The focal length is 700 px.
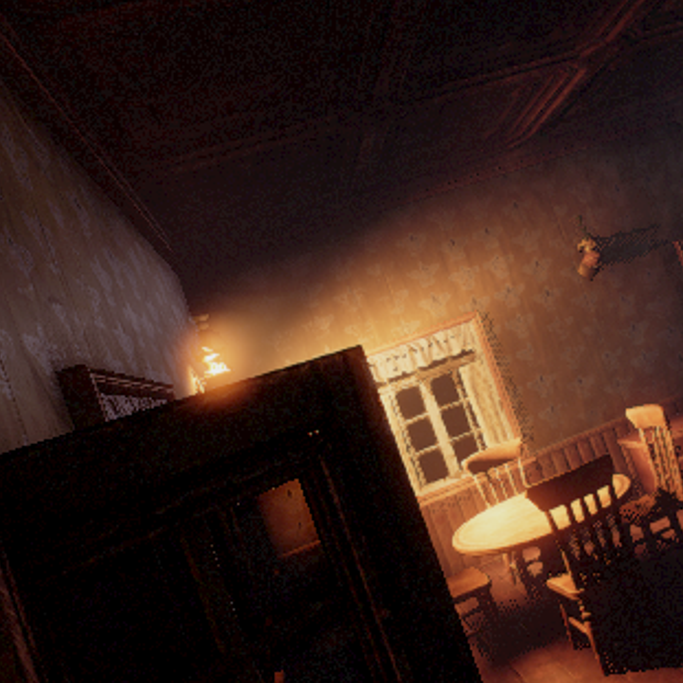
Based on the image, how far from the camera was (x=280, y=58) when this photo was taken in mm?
3926

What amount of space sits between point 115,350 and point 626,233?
598 cm

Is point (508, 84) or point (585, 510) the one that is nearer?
point (585, 510)

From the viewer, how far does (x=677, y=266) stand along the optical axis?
24.2ft

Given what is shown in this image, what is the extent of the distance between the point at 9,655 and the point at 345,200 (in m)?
6.29

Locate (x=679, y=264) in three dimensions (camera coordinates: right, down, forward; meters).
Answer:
(3.81, -0.87, 7.38)

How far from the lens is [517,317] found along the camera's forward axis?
7.23m

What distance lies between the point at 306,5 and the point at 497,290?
4327 mm

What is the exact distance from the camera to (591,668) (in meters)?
4.15

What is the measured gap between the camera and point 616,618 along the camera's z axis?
15.3ft

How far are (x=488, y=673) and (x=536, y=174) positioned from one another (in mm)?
5023

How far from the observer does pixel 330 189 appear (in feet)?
21.8

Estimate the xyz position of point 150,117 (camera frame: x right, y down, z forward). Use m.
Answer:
(-1.04, -1.28, 4.18)

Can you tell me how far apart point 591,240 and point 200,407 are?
6.33 m

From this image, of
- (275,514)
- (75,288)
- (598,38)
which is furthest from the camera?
(275,514)

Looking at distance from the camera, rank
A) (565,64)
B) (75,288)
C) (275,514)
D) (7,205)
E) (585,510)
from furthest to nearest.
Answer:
(275,514)
(565,64)
(585,510)
(75,288)
(7,205)

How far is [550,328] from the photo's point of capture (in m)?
7.24

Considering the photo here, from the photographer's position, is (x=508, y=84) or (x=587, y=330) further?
(x=587, y=330)

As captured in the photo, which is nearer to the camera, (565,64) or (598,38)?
(598,38)

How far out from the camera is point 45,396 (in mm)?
2155

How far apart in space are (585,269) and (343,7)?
15.1 ft

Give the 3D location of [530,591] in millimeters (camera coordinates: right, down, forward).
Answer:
(1576, 2041, 5597)

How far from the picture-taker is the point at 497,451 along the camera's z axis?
6.21 metres
